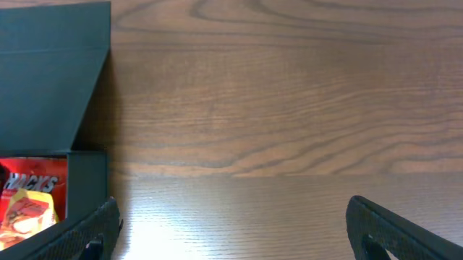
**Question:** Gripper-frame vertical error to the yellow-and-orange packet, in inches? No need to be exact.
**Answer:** 5 down

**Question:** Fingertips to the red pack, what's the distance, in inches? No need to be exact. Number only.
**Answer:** 13

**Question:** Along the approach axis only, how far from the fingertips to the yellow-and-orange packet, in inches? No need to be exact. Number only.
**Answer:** 5

